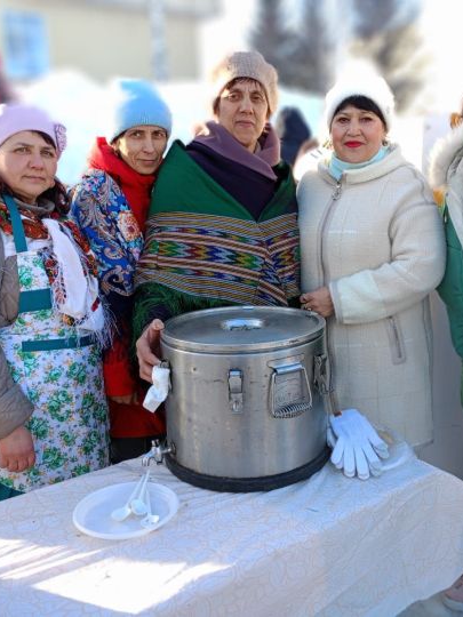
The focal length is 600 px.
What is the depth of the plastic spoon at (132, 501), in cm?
136.7
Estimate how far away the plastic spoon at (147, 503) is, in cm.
134.5
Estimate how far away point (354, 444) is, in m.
1.582
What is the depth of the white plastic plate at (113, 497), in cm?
139.4
